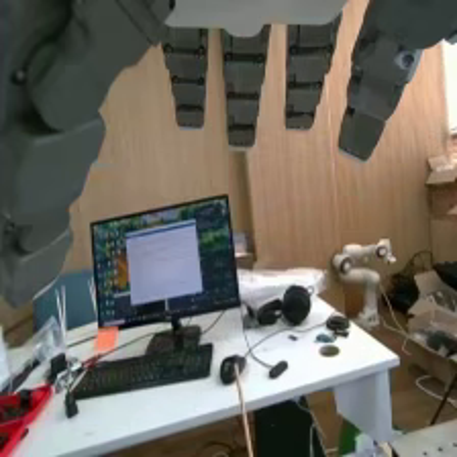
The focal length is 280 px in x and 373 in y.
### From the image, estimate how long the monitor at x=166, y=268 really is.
About 53.7 centimetres.

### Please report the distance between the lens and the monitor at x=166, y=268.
About 106.0 centimetres.

